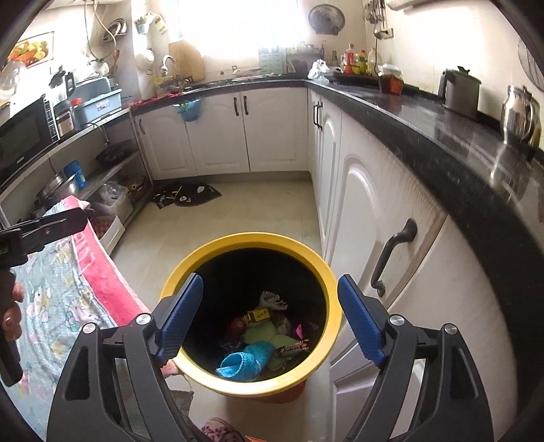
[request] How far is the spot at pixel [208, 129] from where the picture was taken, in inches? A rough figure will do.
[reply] It's roughly 50 inches from the lens.
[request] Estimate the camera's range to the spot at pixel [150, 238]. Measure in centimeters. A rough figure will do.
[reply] 116 centimeters, roughly.
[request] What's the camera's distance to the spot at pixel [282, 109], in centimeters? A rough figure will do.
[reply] Roughly 115 centimeters from the viewpoint.
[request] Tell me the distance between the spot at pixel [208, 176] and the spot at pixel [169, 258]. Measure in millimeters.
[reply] Roughly 744 millimeters in a straight line.
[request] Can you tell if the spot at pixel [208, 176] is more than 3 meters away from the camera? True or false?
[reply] False.
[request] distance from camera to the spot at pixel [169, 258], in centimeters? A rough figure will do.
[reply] About 103 centimeters from the camera.
